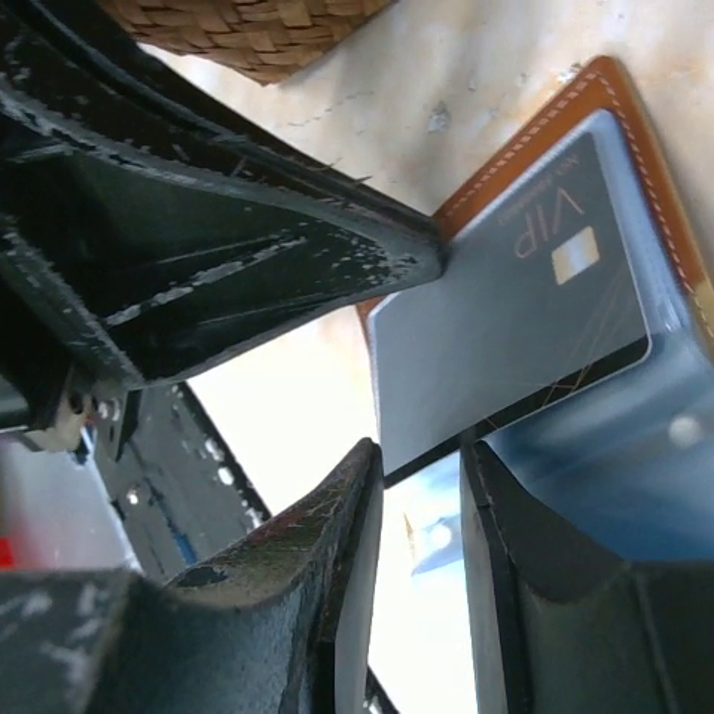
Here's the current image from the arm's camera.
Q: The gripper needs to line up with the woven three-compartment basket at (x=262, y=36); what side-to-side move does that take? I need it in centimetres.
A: Left: 4.9 centimetres.
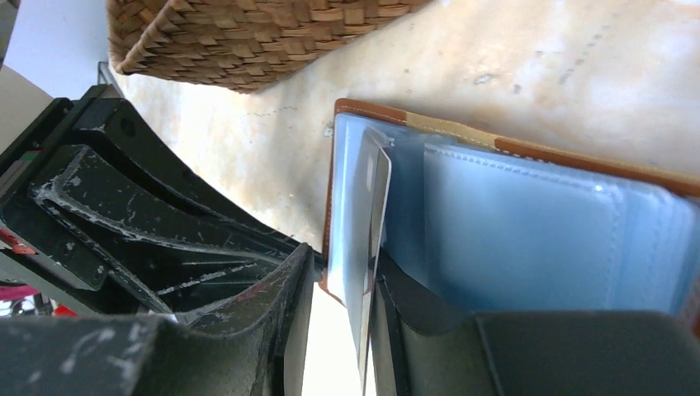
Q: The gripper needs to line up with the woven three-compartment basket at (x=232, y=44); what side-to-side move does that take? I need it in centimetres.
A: Left: 4.9 centimetres.
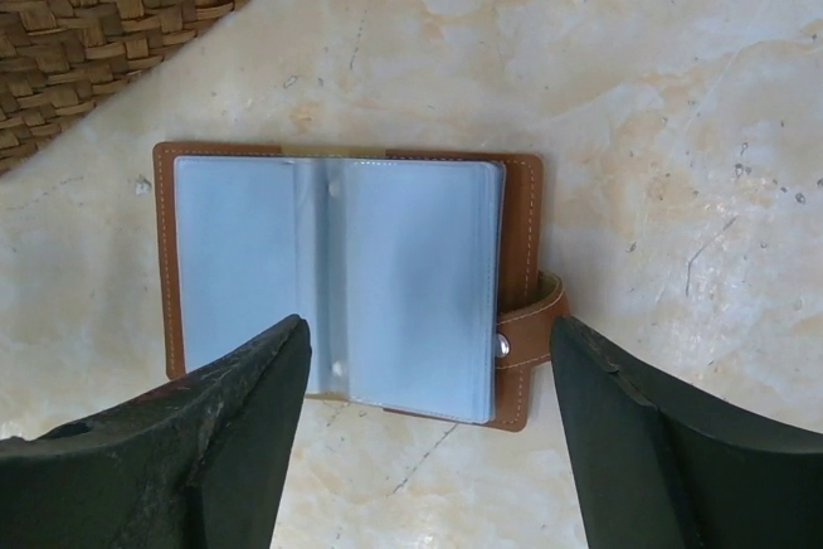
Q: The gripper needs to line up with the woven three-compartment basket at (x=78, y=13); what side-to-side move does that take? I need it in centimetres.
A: Left: 11.3 centimetres.
